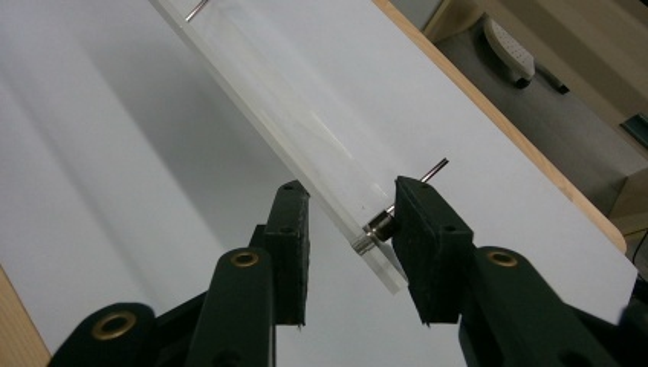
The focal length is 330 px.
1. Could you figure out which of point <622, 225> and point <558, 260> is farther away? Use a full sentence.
Between point <622, 225> and point <558, 260>, the more distant from the lens is point <622, 225>.
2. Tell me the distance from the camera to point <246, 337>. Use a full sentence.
By my estimate, point <246, 337> is 0.050 m from the camera.
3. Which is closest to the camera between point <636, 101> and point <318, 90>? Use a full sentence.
In this photo, of point <636, 101> and point <318, 90>, the one closer to the camera is point <318, 90>.
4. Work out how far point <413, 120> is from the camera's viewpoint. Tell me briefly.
Point <413, 120> appears at a camera distance of 0.395 m.
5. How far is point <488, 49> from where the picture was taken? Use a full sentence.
The distance between the camera and point <488, 49> comes out to 1.810 m.
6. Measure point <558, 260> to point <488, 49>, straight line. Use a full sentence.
Measured point to point, point <558, 260> and point <488, 49> are 1.782 m apart.
